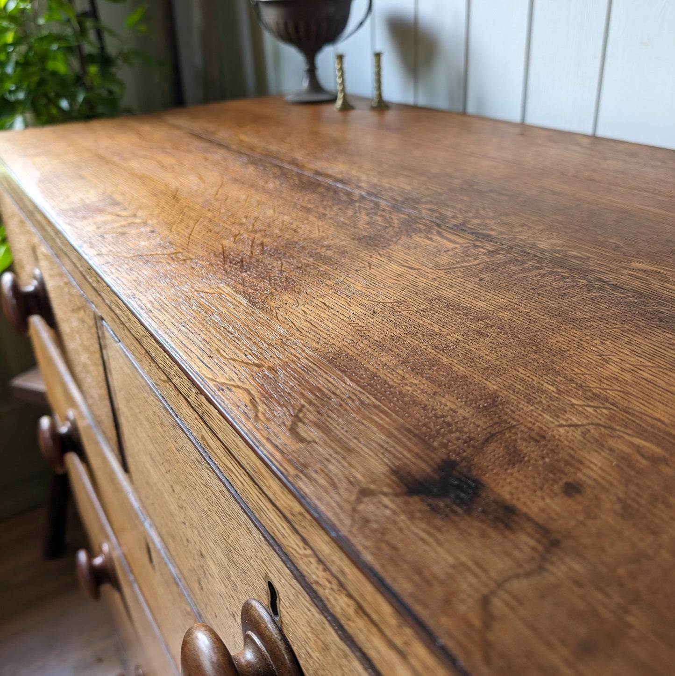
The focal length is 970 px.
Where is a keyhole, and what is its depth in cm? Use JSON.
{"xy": [273, 600], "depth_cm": 48.9}
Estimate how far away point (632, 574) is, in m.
0.423
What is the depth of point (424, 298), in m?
0.545
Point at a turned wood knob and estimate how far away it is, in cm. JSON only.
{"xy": [58, 440], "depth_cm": 83.6}
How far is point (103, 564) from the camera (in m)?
0.838
